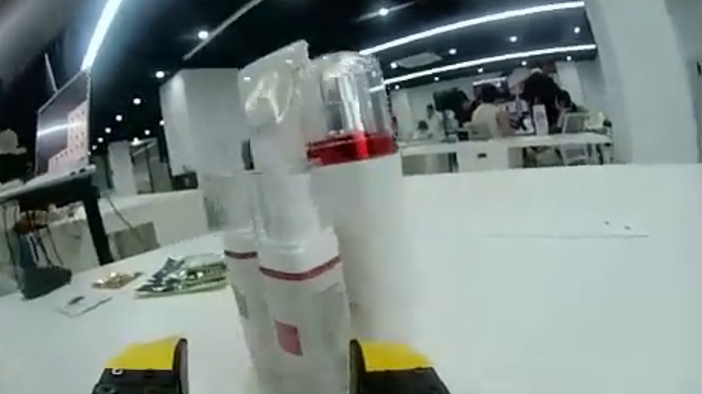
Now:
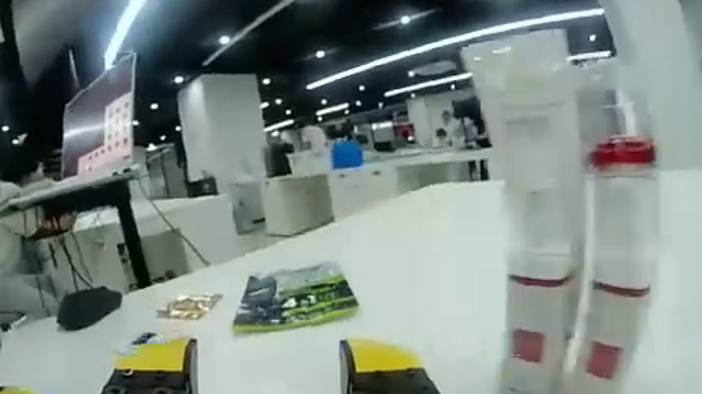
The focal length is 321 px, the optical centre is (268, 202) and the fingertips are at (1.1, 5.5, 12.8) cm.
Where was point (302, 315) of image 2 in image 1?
[187, 286]
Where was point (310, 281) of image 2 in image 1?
[206, 261]
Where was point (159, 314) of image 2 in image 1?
[94, 285]
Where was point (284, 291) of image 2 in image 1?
[185, 269]
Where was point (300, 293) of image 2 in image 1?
[193, 270]
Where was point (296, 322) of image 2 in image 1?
[181, 290]
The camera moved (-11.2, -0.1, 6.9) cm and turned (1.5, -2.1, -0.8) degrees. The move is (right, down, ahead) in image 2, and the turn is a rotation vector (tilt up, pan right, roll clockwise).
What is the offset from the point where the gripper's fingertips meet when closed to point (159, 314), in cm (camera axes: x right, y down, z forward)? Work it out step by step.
Same point in image 1: (94, 285)
Lens distortion: too large to triangulate
Depth by eye ≈ 34.0 cm
Right of the camera ≈ -12.6 cm
Down from the camera ≈ 12.9 cm
Offset = (right, down, depth) - fingertips = (-12.6, 12.9, 34.0) - (1.1, 5.5, 12.8) = (-13.7, 7.4, 21.2) cm
Between the fingers? no
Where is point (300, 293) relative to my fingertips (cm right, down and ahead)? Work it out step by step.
Same point in image 1: (193, 270)
Lens distortion: small
Corrected for the turn = (193, 270) rotated by (-1.5, 2.1, 0.8) degrees = (204, 277)
Parallax in x = 204 - 300 = -96 px
Pixels from centre = 204 - 268 = -64 px
Depth = (focal length · move right - pixels from centre · move ahead) / parallax = (321 · (-11.2) - (-64) · 6.9) / (-96) = (-3595.2 - (-441.6)) / (-96) = -3153.6 / (-96) = 32.9 cm
Right of the camera ≈ 3.4 cm
Down from the camera ≈ 9.6 cm
Offset = (right, down, depth) - fingertips = (3.4, 9.6, 32.9) - (1.1, 5.5, 12.8) = (2.3, 4.1, 20.1) cm
Between the fingers? no
